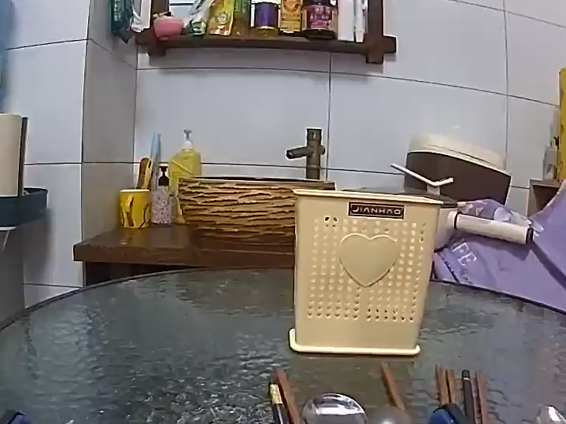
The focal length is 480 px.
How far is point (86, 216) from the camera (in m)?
1.128
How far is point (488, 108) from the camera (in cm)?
133.3
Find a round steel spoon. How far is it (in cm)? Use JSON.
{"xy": [336, 422], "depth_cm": 30.3}
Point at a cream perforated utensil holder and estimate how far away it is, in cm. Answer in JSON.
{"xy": [362, 248], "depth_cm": 44.1}
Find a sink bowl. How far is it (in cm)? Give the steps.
Location: (249, 209)
Endpoints: (253, 242), (256, 177)
Size in pixels = √((256 - 253)² + (242 - 177)²) = 65 px
Actual size ≈ 14.3 cm
Distance = focal length × actual size / size in pixels = 480 × 14.3 / 65 = 105.6 cm
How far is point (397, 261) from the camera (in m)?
0.443
